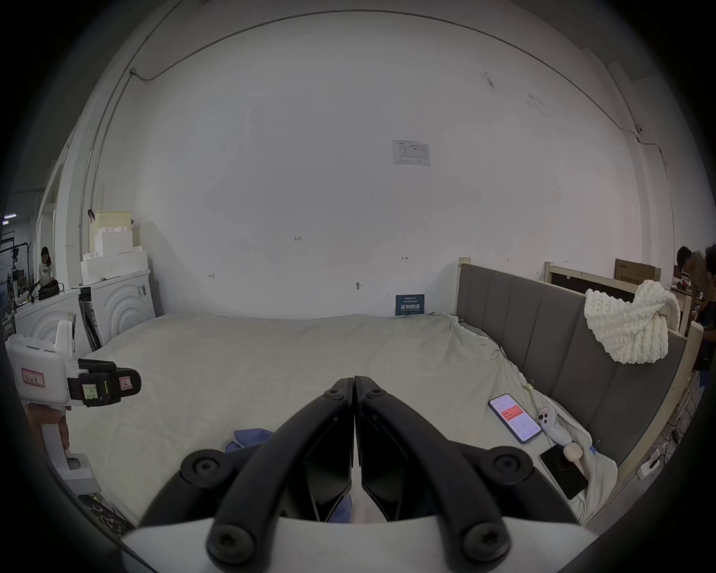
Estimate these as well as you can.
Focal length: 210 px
farther item, the point at [418, 263] vs the point at [519, 432]: The point at [418, 263].
straight-line distance the point at [523, 332] to the point at [316, 223]: 111 cm.
less depth (the point at [515, 324] vs the point at [312, 294]): The point at [515, 324].
the point at [254, 291] vs the point at [523, 332] closest: The point at [523, 332].
the point at [316, 223] distance from lens: 115 cm.
distance the point at [254, 291] to the point at [519, 432]: 140 cm.
